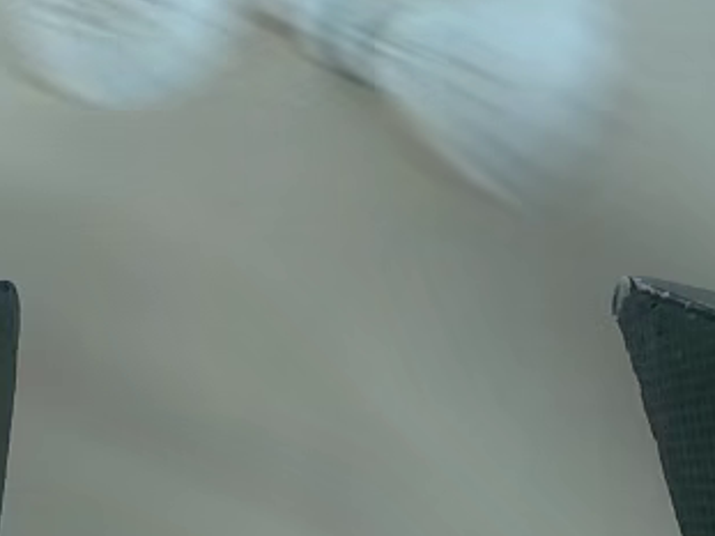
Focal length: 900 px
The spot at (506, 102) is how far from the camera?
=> Roughly 24.6 cm
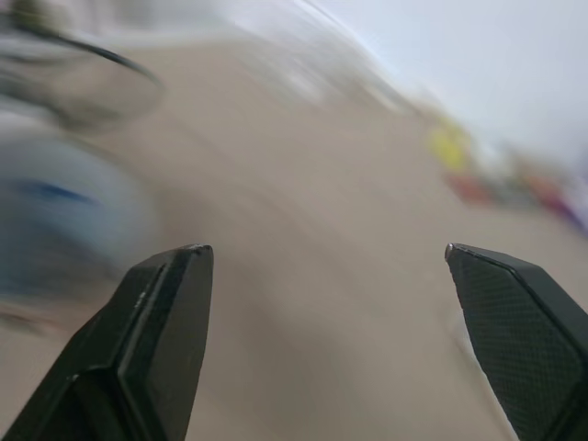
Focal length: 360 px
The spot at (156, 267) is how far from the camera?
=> Roughly 7.4 cm
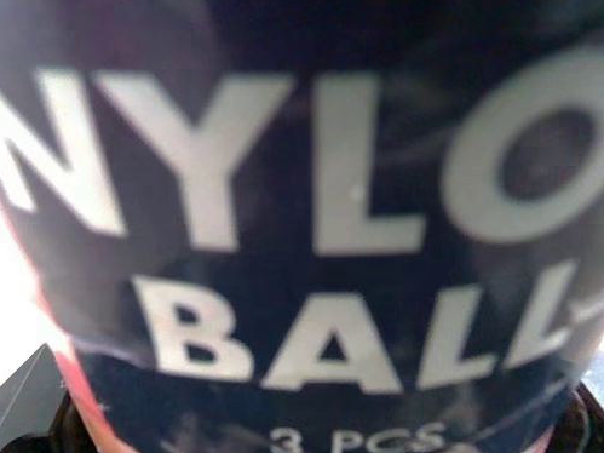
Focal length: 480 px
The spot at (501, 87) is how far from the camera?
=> Roughly 3.7 cm
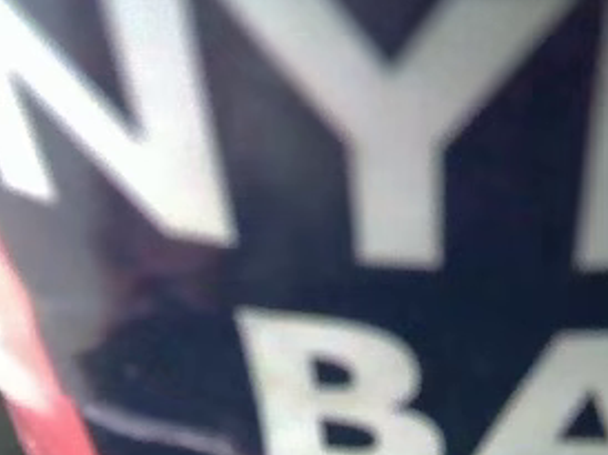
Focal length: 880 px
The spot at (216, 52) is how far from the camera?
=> Roughly 3.9 cm
